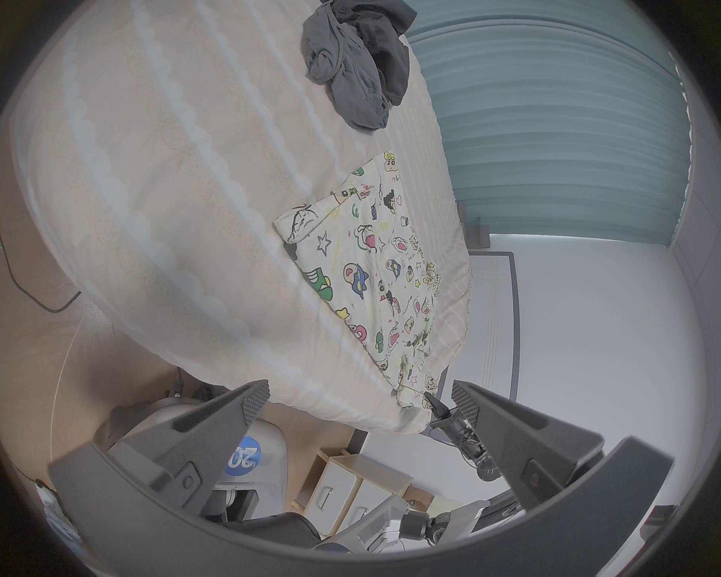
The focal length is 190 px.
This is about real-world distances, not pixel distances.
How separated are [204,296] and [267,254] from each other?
68mm

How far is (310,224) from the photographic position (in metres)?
0.186

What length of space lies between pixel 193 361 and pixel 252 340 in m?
0.059

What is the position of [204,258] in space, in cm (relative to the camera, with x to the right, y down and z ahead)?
(-11.9, -2.4, 12.5)

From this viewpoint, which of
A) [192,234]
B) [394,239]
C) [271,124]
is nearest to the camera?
[192,234]

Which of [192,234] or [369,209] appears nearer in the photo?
[192,234]

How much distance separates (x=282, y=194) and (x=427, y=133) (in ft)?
2.727

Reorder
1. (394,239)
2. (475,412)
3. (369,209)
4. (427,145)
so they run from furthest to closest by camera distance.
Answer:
(427,145) > (394,239) > (369,209) > (475,412)

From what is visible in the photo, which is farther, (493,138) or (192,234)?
(493,138)

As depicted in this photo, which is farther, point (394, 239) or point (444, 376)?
point (444, 376)

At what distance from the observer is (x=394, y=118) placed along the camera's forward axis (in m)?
0.395

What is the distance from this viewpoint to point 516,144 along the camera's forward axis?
0.957 m

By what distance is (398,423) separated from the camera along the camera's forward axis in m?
0.529

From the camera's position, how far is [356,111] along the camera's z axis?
225 mm

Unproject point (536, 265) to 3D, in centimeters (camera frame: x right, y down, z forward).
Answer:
(140.3, -19.1, 121.0)

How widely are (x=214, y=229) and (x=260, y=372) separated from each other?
0.470ft

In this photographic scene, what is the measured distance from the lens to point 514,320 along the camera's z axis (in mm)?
1039

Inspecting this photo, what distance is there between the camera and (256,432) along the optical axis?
33.5 centimetres

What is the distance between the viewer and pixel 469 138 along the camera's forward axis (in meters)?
1.096

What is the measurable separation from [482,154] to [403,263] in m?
1.461

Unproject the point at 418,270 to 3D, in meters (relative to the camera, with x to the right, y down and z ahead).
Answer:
(0.165, -0.052, 0.533)

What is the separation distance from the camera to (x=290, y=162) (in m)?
0.180

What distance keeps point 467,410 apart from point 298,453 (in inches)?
39.55
